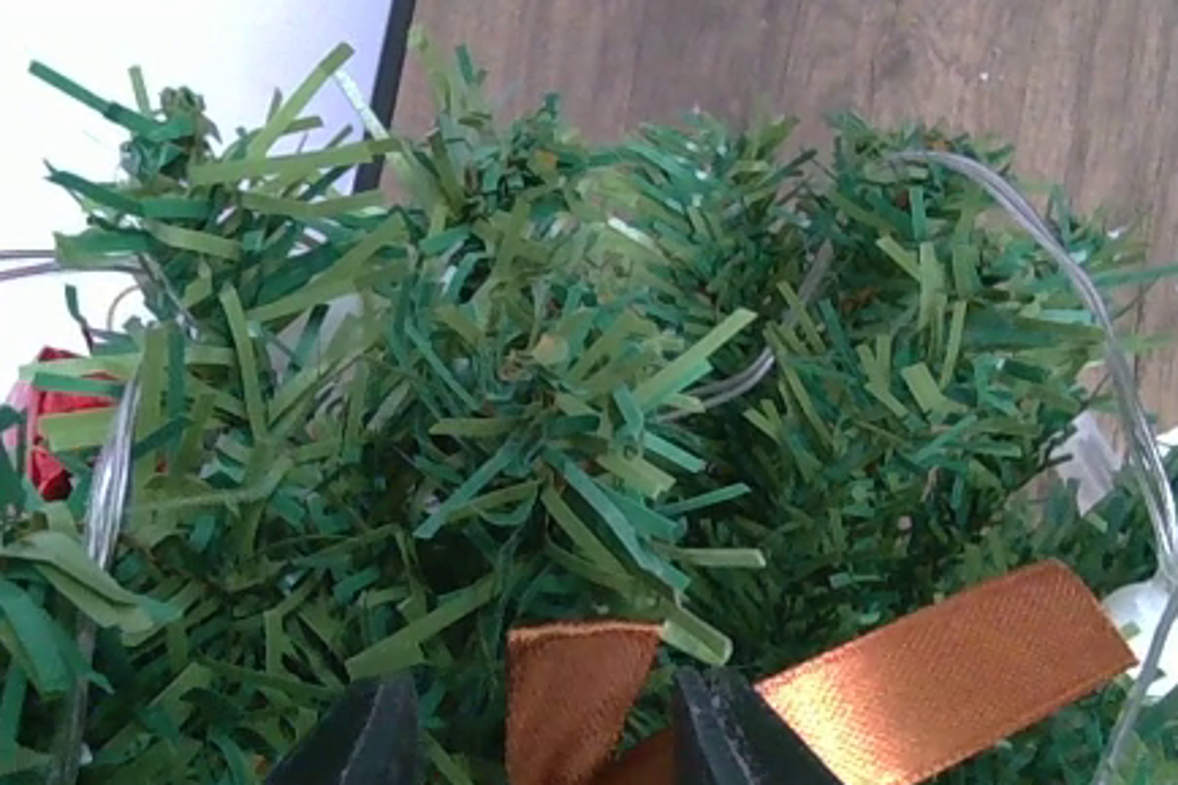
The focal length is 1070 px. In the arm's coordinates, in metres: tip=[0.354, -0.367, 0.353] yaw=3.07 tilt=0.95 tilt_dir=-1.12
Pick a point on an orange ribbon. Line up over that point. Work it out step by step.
Orange ribbon: at (897, 704)
Going straight down, the gripper lands at: (545, 734)
Gap right in the image ≈ 0.026 m
Gap up in the image ≈ 0.002 m
Image right, in the arm's axes = (cos(yaw), sin(yaw)) = (cos(3.07), sin(3.07)) = (-0.997, 0.072)
Image up, in the arm's axes = (-sin(yaw), cos(yaw)) = (-0.072, -0.997)
Move = gap right × image right + gap up × image up = 0.026 × (-0.997, 0.072) + 0.002 × (-0.072, -0.997) = (-0.026, 0.000) m
Goal = tip + move = (0.354, -0.367) + (-0.026, 0.000) = (0.328, -0.367) m
Length of the move = √((-0.026)² + 0.000²) = 0.026 m
Lined up to begin with (within 0.02 m)? 0.026 ≥ 0.02, so no
